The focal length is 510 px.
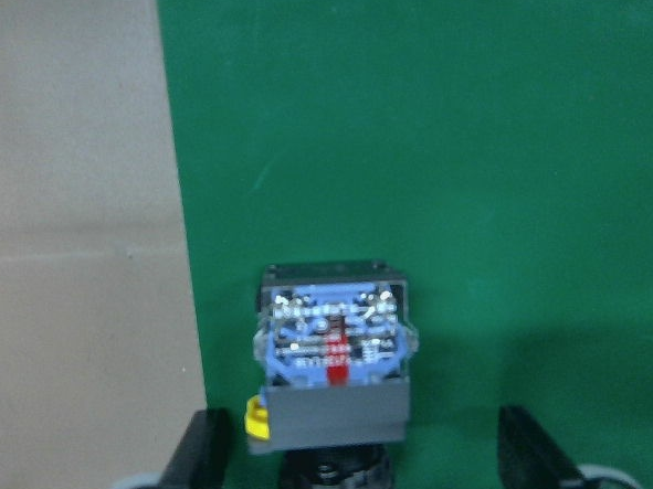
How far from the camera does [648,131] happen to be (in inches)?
5.28

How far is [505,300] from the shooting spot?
0.142 metres

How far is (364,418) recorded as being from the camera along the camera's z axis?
13.0cm

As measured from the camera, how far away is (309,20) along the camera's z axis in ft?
0.423

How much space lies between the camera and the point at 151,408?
22.3 cm

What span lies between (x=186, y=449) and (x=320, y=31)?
0.109 metres

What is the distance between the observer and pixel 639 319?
0.469 ft

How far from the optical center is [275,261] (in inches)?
5.49

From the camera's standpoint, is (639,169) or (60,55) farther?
(60,55)

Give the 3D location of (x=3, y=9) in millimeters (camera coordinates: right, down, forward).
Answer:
(-127, -93, 198)

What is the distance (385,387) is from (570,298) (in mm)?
59

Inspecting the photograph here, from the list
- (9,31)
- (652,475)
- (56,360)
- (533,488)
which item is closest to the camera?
(533,488)

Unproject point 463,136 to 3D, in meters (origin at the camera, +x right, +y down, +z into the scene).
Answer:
(0.036, -0.029, 0.134)

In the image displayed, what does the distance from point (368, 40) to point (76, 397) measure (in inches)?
7.61

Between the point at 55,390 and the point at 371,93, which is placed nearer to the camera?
the point at 371,93

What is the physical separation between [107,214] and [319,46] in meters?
0.126

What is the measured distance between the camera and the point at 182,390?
0.222 metres

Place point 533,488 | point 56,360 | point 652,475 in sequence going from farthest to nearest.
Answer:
point 56,360 → point 652,475 → point 533,488

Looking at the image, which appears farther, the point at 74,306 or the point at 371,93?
the point at 74,306

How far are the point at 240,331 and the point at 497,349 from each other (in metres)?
0.072

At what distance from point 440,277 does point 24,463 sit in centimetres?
20.8

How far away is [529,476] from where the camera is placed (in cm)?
12.7

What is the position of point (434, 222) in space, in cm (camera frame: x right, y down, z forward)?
(2.9, -0.6, 13.8)
